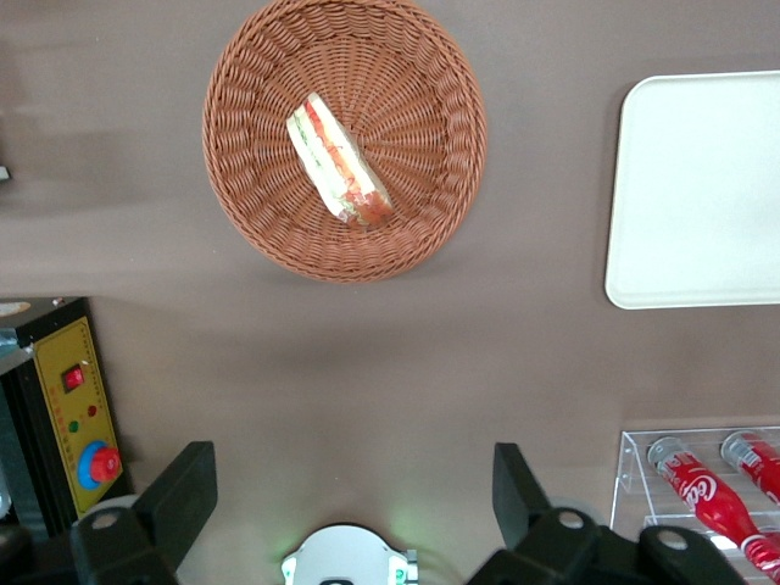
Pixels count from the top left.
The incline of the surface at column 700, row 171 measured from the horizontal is 0°.
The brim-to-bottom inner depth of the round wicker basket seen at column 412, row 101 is 4 centimetres.
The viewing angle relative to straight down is 17°.
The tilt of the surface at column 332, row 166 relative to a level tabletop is 45°.
